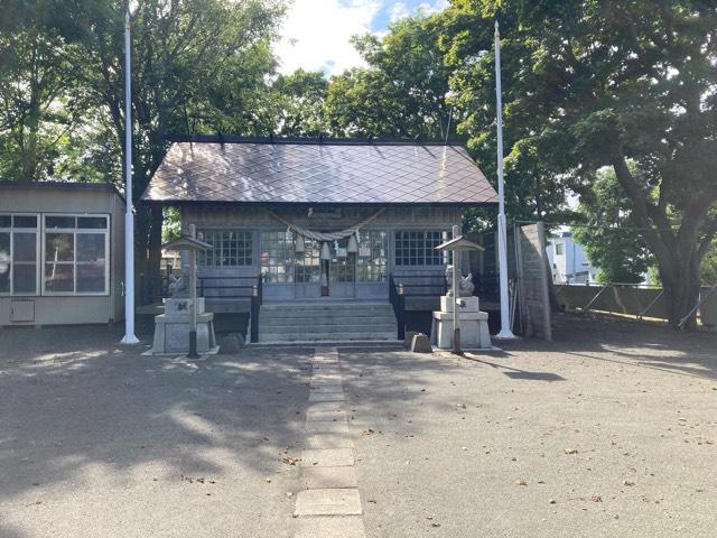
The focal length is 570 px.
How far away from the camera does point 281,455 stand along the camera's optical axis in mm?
5676

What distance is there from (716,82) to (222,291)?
14304mm

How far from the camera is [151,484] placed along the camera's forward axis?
4.89 meters

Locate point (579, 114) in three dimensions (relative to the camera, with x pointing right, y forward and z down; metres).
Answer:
(6.26, 16.08, -4.36)

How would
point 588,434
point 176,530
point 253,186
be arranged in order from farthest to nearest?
point 253,186 > point 588,434 > point 176,530

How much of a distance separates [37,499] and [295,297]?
12.4 m

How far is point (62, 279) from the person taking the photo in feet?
57.5

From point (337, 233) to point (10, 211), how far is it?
9.99 meters

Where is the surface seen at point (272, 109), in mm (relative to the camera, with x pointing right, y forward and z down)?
(-4224, 28000, -7869)

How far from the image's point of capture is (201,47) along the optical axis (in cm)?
2353

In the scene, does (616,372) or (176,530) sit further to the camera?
(616,372)

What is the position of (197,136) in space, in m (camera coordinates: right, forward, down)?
(-5.54, 19.56, -4.57)

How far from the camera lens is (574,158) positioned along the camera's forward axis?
52.4 feet

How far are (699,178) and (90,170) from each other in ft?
81.4

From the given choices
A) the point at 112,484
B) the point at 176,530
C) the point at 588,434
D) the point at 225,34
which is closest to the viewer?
the point at 176,530

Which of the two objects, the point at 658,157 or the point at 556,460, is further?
the point at 658,157

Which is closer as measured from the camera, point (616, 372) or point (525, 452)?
point (525, 452)

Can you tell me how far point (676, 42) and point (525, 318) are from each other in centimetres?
856

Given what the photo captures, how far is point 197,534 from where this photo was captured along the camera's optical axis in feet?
13.0

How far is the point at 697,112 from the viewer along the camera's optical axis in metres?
14.5

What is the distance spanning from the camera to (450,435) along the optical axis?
6320 millimetres

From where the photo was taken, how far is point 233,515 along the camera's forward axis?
4270mm

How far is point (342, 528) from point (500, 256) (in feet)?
38.3
